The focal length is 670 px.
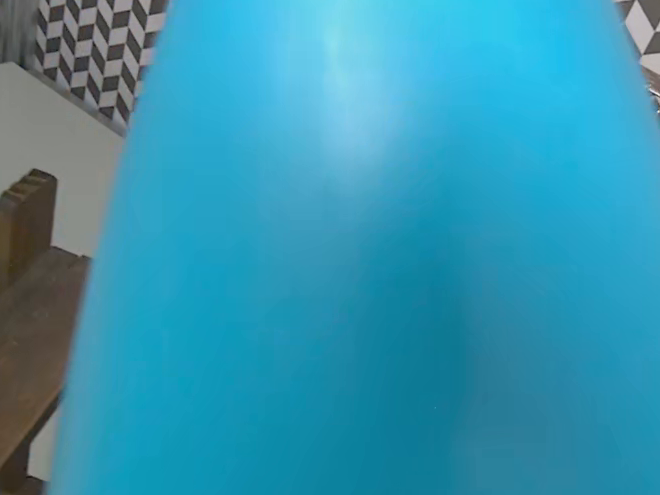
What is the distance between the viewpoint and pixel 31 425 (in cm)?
20.7

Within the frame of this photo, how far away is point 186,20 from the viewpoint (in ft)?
0.211

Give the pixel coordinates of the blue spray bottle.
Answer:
(402,256)

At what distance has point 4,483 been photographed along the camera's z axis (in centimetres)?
19.8

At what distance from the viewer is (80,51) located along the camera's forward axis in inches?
30.48
